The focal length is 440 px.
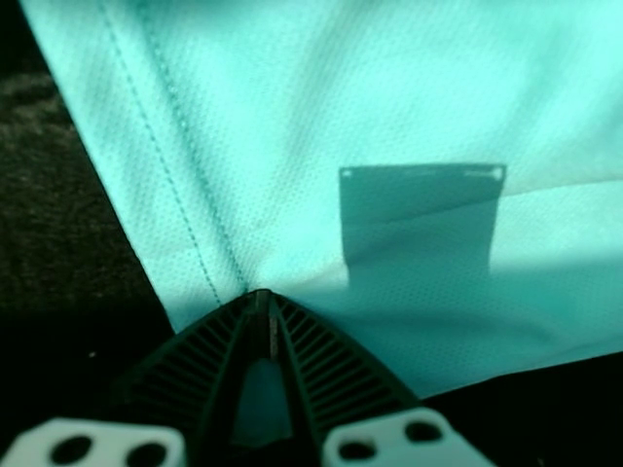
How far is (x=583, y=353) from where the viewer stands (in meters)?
0.143

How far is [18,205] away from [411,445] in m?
0.109

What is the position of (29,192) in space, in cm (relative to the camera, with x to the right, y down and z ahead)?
(-7.0, -0.9, 11.5)

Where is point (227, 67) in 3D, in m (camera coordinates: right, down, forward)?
(-0.018, -0.038, 0.107)

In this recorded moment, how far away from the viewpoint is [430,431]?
0.252 feet

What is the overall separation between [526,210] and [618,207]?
0.092 ft

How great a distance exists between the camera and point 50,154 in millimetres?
111

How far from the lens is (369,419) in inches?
3.13

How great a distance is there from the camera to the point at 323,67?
0.359 feet

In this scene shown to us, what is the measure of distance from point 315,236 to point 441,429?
0.203ft

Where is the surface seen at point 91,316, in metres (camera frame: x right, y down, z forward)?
(-0.061, 0.026, 0.130)

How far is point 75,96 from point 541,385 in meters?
0.165

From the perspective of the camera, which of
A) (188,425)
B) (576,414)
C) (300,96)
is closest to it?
(188,425)

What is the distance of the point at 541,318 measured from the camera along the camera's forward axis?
0.448ft

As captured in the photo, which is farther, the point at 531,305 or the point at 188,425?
the point at 531,305

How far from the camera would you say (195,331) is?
4.09 inches

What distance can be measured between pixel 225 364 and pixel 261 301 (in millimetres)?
27

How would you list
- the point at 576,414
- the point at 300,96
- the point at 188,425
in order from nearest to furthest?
1. the point at 188,425
2. the point at 300,96
3. the point at 576,414

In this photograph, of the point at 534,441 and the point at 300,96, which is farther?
the point at 534,441

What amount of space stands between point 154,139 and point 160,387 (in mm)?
57

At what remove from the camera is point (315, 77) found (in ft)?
0.361

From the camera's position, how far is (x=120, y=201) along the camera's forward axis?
11.2 centimetres

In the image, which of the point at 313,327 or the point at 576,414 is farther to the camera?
the point at 576,414
